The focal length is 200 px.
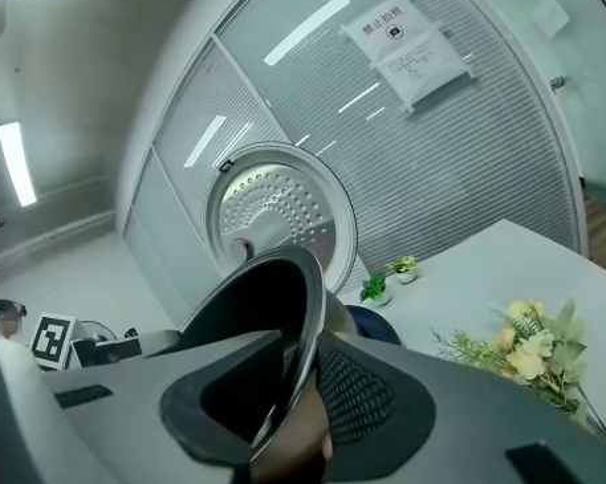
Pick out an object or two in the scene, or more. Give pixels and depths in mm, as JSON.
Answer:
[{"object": "small green plant", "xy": [375, 289], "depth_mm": 547}]

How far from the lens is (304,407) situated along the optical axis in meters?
0.10

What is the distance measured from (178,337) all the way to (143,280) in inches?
141.53

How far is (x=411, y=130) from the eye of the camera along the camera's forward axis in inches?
27.76

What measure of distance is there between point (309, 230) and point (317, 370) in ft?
0.66

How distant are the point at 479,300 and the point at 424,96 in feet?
2.53

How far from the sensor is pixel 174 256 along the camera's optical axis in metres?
1.94

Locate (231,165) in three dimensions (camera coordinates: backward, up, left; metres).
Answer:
(-0.288, 0.119, 0.111)

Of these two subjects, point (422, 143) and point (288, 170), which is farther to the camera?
point (422, 143)

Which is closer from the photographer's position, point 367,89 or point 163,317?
point 367,89

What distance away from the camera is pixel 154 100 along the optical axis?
1242 mm

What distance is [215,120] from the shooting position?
107.9 cm

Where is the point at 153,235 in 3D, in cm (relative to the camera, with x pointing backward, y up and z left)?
(-202.4, 6.4, 176.2)

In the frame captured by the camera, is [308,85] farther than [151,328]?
No

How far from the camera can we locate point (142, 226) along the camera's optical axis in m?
2.10

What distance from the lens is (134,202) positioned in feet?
6.58

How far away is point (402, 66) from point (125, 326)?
412.8cm

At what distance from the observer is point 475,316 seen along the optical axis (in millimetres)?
321
